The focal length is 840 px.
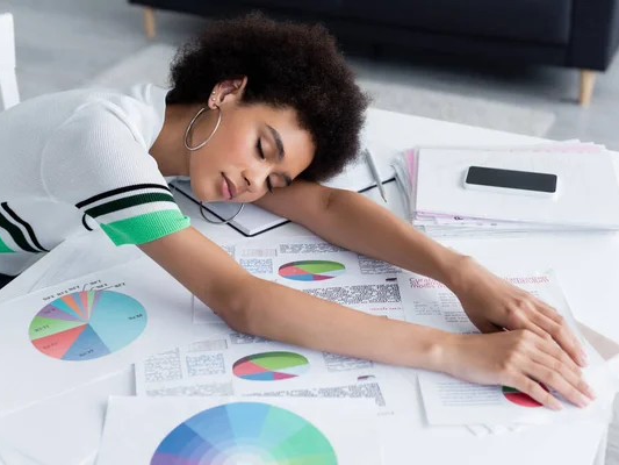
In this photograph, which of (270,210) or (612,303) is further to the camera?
(270,210)

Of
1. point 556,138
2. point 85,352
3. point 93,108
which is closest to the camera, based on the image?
point 85,352

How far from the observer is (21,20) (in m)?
3.55

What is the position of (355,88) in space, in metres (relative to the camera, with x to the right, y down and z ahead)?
(0.08, -0.23, 1.36)

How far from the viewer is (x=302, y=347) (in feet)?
3.16

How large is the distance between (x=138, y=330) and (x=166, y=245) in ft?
0.37

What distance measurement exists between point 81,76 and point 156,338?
230cm

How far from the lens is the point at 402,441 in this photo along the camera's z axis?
83 centimetres

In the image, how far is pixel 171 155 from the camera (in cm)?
132

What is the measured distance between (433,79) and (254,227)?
197 centimetres

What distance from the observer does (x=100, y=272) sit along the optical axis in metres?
1.09

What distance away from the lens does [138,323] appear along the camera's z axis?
99 cm

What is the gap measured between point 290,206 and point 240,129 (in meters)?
0.14

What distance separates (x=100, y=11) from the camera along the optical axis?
3663mm

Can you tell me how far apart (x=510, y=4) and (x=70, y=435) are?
2337 mm

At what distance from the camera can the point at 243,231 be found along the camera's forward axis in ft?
4.00

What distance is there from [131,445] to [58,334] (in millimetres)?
213

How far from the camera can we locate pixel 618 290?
109cm

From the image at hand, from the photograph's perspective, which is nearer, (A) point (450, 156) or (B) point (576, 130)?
(A) point (450, 156)

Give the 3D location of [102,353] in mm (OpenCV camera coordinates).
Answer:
(-230, 135, 930)

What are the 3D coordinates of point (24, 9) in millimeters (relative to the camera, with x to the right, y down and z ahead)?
(-1246, -974, 3662)

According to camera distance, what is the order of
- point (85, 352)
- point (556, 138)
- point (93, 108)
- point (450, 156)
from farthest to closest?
point (556, 138) > point (450, 156) > point (93, 108) > point (85, 352)

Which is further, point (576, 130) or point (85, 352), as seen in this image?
point (576, 130)
